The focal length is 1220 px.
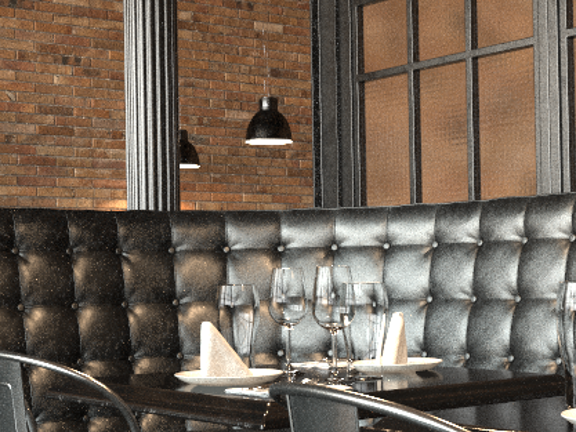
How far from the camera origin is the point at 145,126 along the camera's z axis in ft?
14.9

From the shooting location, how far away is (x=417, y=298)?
382 centimetres

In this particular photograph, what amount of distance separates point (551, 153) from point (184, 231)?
4.07 ft

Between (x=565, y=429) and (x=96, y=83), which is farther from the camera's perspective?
(x=96, y=83)

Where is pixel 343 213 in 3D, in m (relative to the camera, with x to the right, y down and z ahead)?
(0.18, -0.01, 4.03)

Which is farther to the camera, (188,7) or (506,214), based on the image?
(188,7)

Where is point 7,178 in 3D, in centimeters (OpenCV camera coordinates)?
(-191, -25, 848)

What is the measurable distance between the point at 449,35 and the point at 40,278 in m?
1.75

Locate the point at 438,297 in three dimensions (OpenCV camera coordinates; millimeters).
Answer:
(467, 253, 3774)

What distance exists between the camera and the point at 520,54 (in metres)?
4.20

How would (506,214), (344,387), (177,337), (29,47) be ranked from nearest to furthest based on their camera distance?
(344,387), (506,214), (177,337), (29,47)

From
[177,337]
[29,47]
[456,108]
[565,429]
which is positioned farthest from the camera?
[29,47]

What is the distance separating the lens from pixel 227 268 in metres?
4.03

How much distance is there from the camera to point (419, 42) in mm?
4616

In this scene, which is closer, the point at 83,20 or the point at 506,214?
the point at 506,214

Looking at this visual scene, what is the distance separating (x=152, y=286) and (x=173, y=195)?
0.70 m

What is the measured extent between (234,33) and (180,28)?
1.61ft

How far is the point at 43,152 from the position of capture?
28.4 ft

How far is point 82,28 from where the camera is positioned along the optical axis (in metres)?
8.88

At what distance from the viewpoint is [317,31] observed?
16.7ft

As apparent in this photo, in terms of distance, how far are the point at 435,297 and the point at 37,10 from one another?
18.5 ft

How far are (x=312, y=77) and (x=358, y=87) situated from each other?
0.88 ft

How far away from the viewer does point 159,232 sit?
4.01 metres
